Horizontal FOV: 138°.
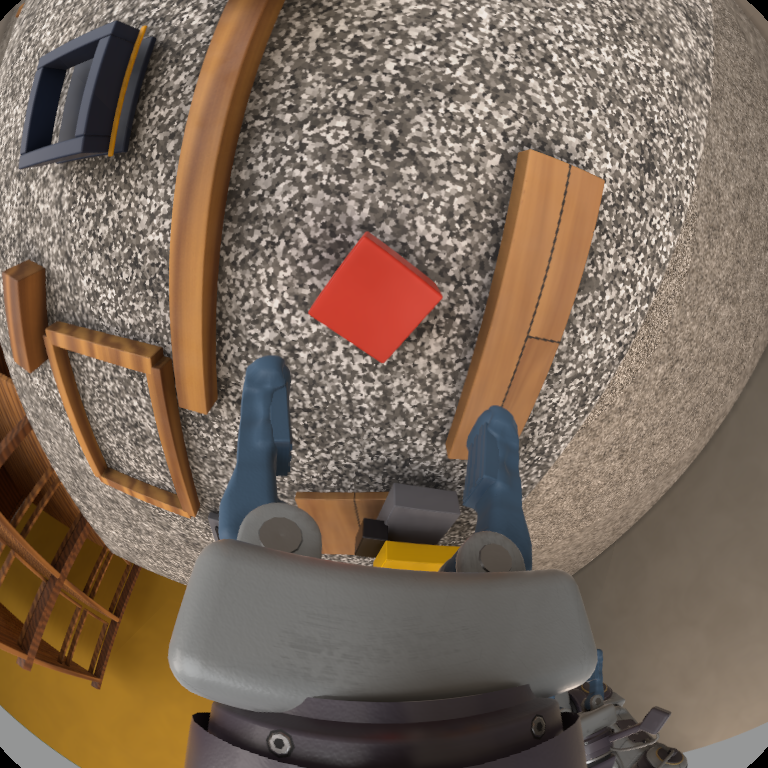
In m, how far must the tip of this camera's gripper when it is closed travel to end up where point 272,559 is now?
0.086

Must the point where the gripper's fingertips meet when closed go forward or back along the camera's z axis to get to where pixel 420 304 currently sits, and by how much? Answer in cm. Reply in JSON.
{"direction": "forward", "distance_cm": 8.3}

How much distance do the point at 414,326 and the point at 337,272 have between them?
2.49 inches

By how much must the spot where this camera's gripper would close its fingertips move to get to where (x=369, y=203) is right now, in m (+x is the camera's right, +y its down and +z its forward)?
(-0.012, -0.146, 0.094)

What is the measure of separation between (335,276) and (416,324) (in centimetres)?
6.3

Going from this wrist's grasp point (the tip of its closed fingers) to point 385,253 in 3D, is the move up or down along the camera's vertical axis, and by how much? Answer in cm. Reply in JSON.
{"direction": "up", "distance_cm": 8.9}

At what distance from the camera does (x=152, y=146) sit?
0.171 metres

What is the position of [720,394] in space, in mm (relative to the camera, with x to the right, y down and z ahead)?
(2252, 70, 1273)

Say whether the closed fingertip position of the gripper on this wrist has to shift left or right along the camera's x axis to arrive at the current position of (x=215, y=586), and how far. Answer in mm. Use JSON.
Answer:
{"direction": "left", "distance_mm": 24}

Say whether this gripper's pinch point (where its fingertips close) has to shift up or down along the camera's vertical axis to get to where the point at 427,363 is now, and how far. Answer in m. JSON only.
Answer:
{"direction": "up", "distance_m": 0.027}

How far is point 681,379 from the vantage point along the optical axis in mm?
1213

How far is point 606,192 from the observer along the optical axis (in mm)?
196

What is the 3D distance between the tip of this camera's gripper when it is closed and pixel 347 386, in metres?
0.189

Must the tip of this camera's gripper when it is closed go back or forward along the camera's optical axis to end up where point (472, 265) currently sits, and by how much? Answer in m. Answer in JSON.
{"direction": "forward", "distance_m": 0.120}

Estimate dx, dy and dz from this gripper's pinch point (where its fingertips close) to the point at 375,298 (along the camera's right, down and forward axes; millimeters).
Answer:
(-6, -64, 81)

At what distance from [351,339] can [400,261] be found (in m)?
0.064

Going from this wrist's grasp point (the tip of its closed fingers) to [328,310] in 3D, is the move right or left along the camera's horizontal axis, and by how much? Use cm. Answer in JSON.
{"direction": "left", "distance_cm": 3.8}

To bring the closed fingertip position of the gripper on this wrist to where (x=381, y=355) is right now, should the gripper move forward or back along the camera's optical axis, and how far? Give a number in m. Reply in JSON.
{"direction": "forward", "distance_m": 0.104}

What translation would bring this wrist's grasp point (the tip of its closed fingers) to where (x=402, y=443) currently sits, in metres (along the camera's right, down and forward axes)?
(0.020, 0.058, 0.226)

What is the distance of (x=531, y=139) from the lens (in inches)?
7.12
